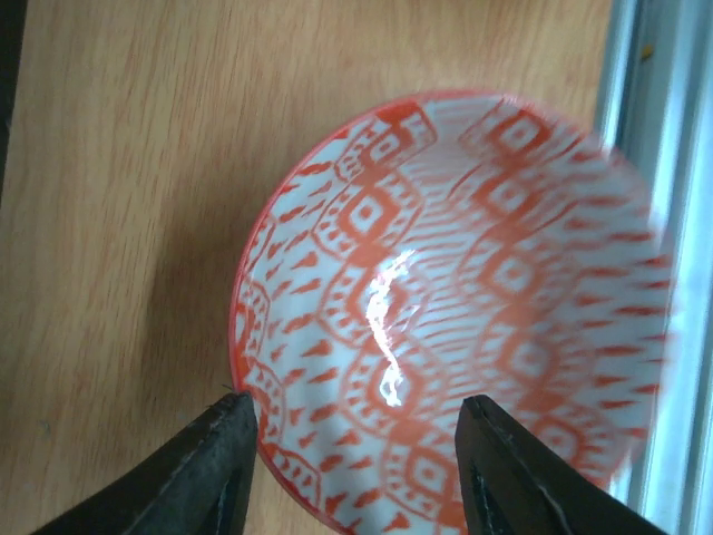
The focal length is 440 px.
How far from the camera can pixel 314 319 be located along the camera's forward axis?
0.137m

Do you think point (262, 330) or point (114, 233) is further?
point (114, 233)

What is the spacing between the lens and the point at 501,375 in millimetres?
150

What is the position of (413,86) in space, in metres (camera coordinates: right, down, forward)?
(0.023, -0.067, 0.165)

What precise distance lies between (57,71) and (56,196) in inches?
1.54

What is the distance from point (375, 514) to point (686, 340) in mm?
167

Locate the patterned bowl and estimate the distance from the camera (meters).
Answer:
[447, 313], 0.154 meters

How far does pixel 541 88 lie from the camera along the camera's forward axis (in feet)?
0.585

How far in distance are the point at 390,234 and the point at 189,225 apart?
0.220 feet

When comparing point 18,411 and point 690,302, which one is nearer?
point 18,411

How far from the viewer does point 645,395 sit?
0.118 metres

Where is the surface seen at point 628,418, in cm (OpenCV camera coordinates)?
(7.6, 4.3, 11.9)

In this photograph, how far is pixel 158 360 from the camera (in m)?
0.143

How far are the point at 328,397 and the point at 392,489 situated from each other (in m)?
0.032

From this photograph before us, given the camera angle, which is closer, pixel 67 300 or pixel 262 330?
pixel 262 330

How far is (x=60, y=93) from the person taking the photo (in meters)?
0.136

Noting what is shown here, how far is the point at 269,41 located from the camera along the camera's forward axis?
0.498ft

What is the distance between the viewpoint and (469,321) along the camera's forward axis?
0.154 meters
